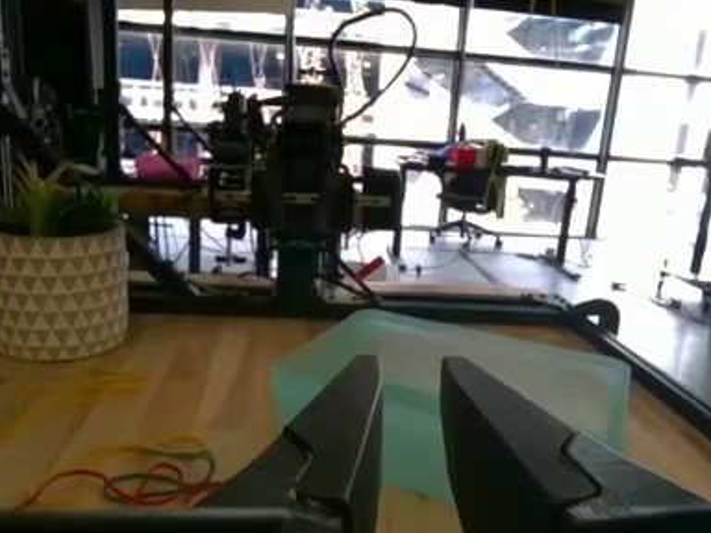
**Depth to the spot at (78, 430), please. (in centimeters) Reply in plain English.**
Along the camera's viewing axis, the spot at (78, 430) is 47.0 cm out.

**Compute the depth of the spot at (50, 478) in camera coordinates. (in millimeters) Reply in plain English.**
Along the camera's viewing axis, the spot at (50, 478) is 406 mm out.

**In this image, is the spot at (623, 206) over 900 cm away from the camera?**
no

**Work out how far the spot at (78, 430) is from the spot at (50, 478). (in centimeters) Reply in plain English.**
The distance from the spot at (78, 430) to the spot at (50, 478) is 6.7 cm.

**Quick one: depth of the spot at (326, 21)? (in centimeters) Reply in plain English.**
The camera sees the spot at (326, 21) at a depth of 467.2 cm.

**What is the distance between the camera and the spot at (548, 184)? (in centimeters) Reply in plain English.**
The distance from the camera to the spot at (548, 184) is 469.6 cm.

